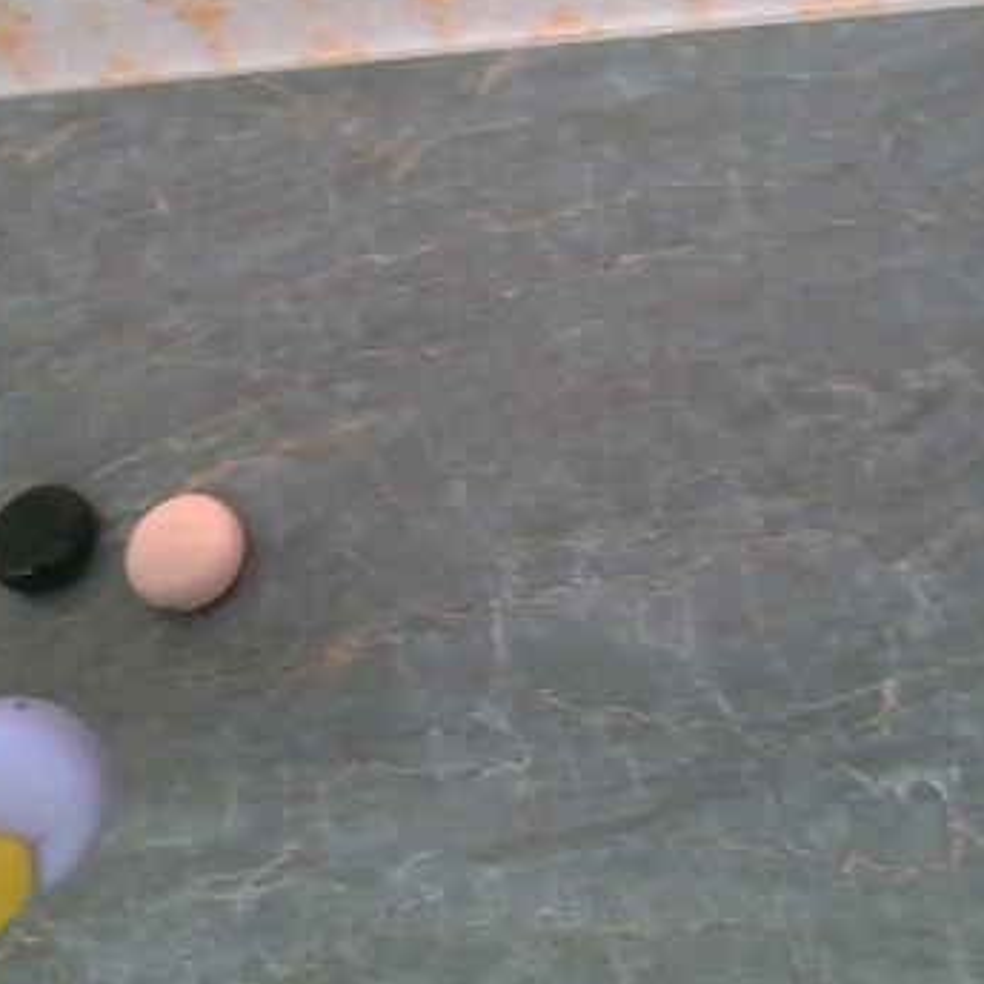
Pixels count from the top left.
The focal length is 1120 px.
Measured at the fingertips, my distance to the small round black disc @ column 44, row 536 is 420 mm.
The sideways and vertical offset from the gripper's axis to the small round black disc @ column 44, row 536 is 184 mm to the left and 175 mm down.
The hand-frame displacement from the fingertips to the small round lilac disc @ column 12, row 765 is 106 mm to the left, 108 mm down and 126 mm forward.
